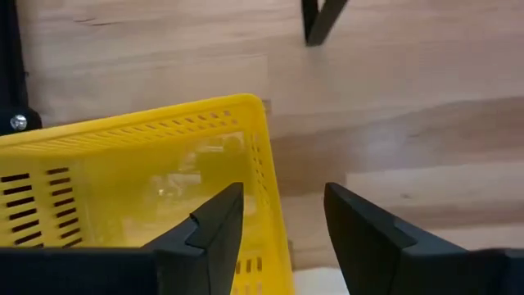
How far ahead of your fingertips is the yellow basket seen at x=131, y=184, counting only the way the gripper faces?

75 mm more.

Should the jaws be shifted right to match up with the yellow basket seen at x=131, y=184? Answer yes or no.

No.

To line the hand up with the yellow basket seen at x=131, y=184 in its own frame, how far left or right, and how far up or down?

It's 107 mm to the left and 34 mm down.

